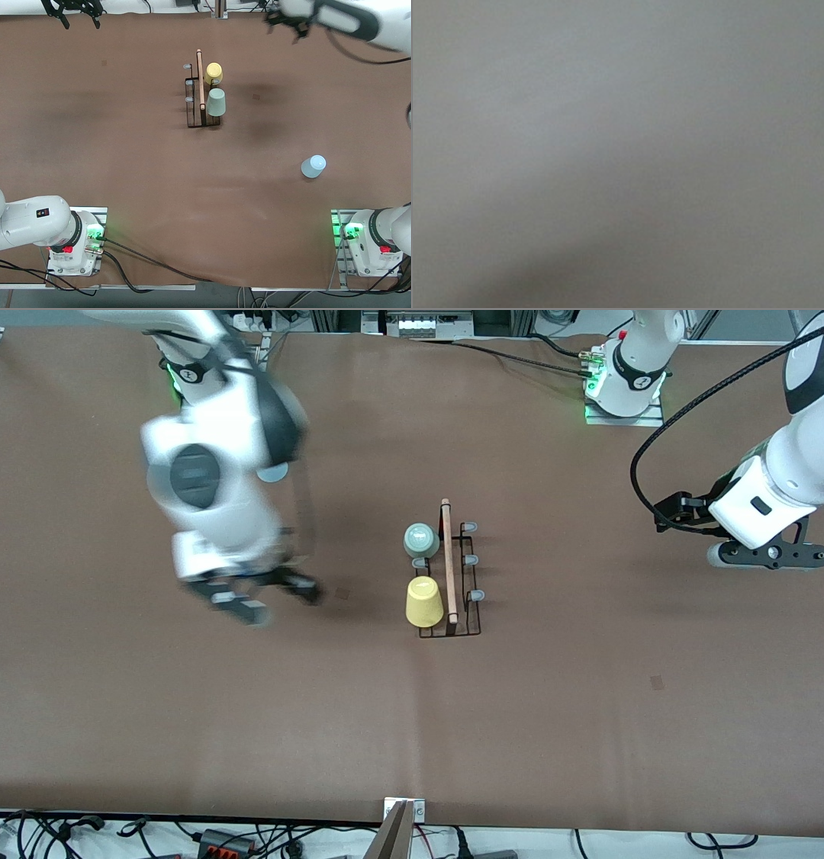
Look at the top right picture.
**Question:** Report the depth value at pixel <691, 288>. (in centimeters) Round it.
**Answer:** approximately 42 cm

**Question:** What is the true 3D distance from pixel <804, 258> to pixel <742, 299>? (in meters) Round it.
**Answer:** approximately 0.06 m

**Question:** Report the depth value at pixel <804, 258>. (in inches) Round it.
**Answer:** approximately 17 in

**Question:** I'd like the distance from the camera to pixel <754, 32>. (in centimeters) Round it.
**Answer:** approximately 42 cm

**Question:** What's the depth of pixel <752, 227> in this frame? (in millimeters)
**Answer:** approximately 425 mm

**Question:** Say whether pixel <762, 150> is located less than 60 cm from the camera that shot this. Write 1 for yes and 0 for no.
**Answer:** 1

